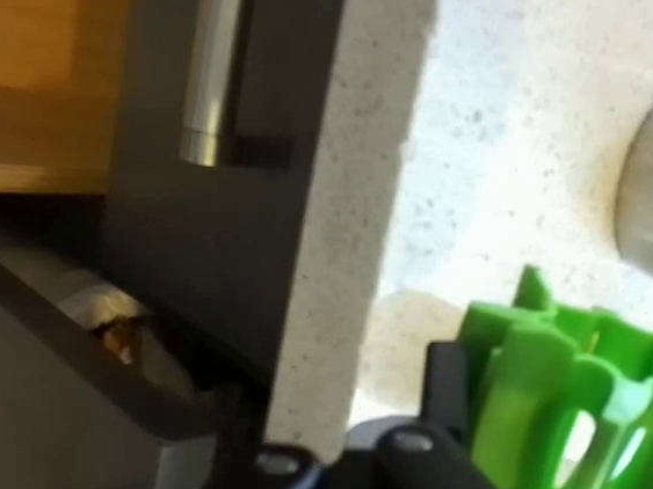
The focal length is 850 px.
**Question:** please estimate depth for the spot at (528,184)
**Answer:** The depth is 24.9 cm.

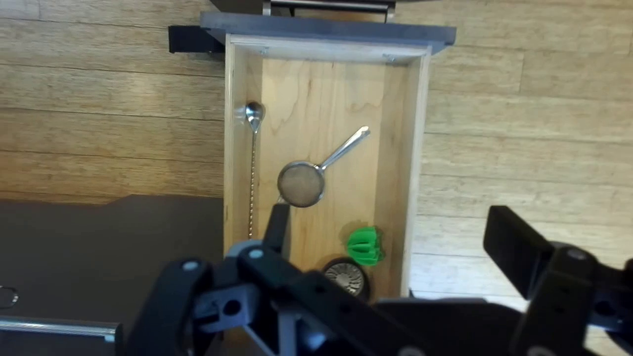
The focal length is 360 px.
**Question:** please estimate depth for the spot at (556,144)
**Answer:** The depth is 119.4 cm.

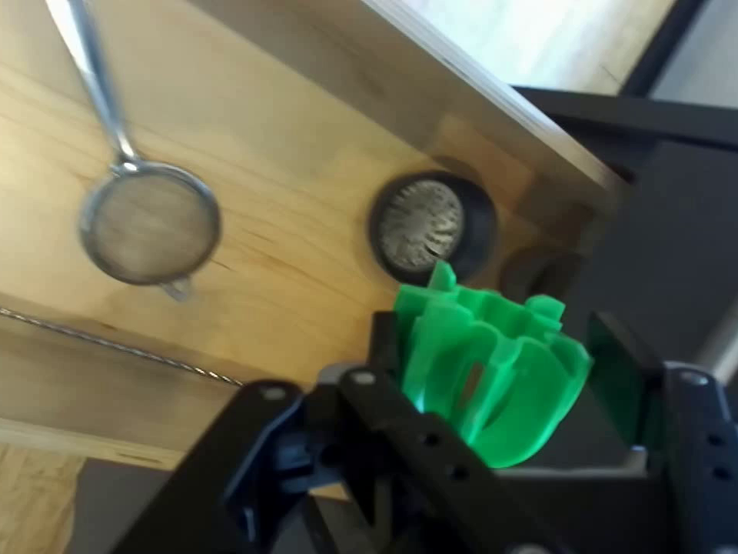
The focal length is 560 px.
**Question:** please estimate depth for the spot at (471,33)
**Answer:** The depth is 102.7 cm.

